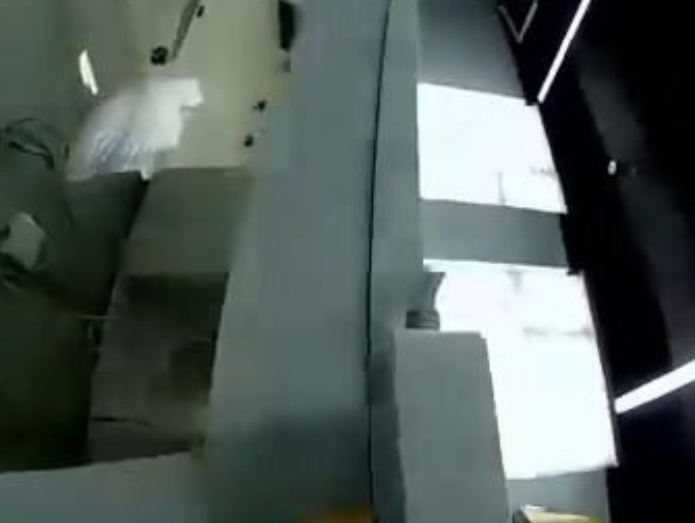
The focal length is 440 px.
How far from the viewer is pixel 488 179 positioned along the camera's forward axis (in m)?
3.693

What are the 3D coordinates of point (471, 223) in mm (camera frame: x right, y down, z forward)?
(977, -314, 3350)

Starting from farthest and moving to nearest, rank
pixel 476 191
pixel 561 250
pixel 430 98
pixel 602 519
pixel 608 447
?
pixel 430 98 > pixel 476 191 > pixel 561 250 > pixel 608 447 > pixel 602 519

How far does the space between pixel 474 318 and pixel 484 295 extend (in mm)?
210

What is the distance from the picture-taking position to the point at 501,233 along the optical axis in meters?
3.300

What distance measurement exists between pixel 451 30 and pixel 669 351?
15.495ft

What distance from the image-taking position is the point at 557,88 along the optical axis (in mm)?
3826

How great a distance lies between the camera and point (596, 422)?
2504mm

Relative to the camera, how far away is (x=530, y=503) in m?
2.252

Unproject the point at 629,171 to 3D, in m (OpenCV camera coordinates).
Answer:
(1.996, -0.721, 2.638)

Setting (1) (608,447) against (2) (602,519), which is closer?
(2) (602,519)

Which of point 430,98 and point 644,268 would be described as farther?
point 430,98

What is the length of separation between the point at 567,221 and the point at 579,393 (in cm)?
153.8

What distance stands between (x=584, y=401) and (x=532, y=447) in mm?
535

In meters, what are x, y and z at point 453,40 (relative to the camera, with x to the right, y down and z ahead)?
(1.188, -2.853, 4.944)

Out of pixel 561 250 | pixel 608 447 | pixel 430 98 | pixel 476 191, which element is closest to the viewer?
pixel 608 447

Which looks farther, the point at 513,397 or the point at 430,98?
the point at 430,98

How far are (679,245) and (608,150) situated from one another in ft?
3.778

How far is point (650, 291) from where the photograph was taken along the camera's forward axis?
235.8cm

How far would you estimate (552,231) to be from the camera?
332.8cm

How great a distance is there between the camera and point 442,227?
10.917 feet

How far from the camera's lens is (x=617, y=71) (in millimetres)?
2783

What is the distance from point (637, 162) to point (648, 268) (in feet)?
2.589
